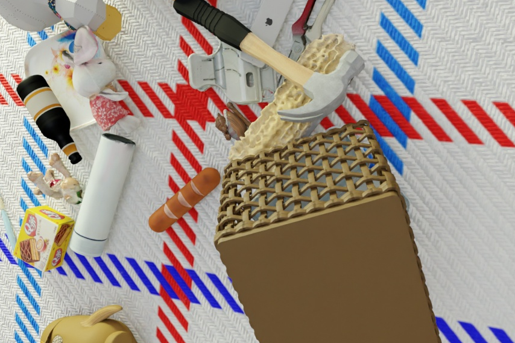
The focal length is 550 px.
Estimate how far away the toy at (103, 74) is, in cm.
97.7
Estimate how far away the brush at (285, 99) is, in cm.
86.5
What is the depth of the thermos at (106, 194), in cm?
103.8
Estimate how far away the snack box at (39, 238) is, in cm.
110.0
